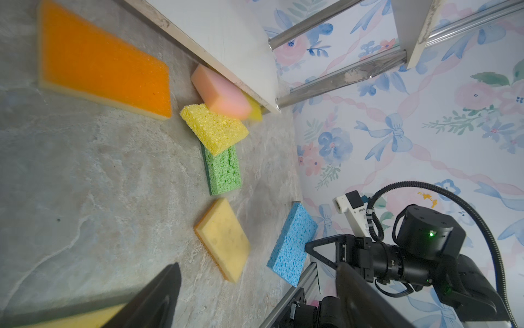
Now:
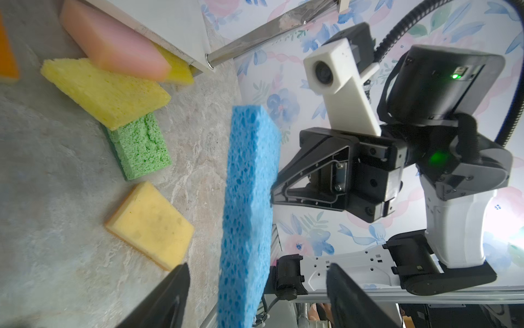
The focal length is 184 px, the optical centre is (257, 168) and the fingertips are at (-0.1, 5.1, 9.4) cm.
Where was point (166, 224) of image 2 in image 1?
[233, 237]
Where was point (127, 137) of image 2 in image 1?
[217, 161]
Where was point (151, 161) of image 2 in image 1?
[229, 182]
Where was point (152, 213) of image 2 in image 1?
[225, 226]
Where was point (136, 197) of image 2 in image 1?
[217, 210]
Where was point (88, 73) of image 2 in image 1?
[204, 114]
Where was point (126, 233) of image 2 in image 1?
[208, 238]
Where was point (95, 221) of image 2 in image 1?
[189, 223]
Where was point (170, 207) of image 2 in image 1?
[237, 223]
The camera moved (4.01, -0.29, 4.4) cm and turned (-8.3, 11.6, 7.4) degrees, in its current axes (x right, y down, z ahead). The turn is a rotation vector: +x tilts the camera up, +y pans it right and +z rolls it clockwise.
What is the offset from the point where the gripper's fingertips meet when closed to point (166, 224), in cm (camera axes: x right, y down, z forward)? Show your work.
In image 1: (233, 237)
Lens distortion: small
Without the rotation = (233, 237) rotated by (8.3, -11.6, -7.4) degrees = (203, 215)
Parallax in x = 203 - 166 = 37 px
Pixels from centre = 203 - 257 = -54 px
Depth = (focal length * move right - pixels from centre * move ahead) / parallax = (184 * 4.01 - (-54) * 4.4) / 37 = (737.84 - (-237.6)) / 37 = 975.44 / 37 = 26.4 cm
Right of the camera: about -13.2 cm
Down from the camera: about 7.5 cm
Offset = (right, down, depth) - fingertips = (-13.2, 7.5, 26.4) - (-0.1, 5.1, 9.4) = (-13.1, 2.4, 17.0) cm
Between the fingers? no
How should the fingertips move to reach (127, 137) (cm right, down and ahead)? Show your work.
In image 1: (217, 161)
Lens distortion: small
Without the rotation = (217, 161) rotated by (8.3, -11.6, -7.4) degrees = (172, 141)
Parallax in x = 172 - 127 = 45 px
Pixels from centre = 172 - 257 = -85 px
Depth = (focal length * move right - pixels from centre * move ahead) / parallax = (184 * 4.01 - (-85) * 4.4) / 45 = (737.84 - (-374)) / 45 = 1111.84 / 45 = 24.7 cm
Right of the camera: about -17.6 cm
Down from the camera: about -4.0 cm
Offset = (right, down, depth) - fingertips = (-17.6, -4.0, 24.7) - (-0.1, 5.1, 9.4) = (-17.5, -9.1, 15.3) cm
Between the fingers? no
